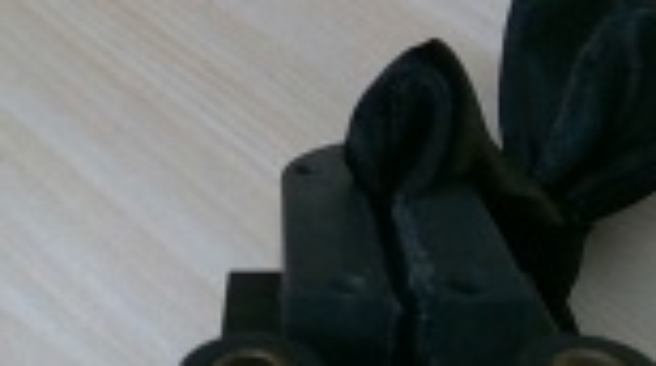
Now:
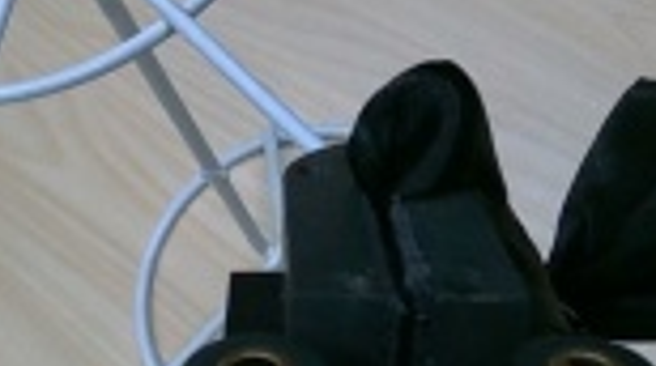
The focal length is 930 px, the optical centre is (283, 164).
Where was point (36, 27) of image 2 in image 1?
out of view
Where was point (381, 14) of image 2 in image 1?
out of view
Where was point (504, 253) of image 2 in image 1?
on the gripper
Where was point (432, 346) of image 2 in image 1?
on the gripper
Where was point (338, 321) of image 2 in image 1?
on the gripper
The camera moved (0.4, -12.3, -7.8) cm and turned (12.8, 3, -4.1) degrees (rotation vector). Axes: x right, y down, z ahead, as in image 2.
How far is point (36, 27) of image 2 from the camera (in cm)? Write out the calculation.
Same point in image 1: out of view, so can't triangulate
Estimated depth ≈ 45.8 cm
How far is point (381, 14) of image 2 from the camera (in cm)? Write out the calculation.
Same point in image 1: out of view, so can't triangulate
Estimated depth ≈ 40.9 cm
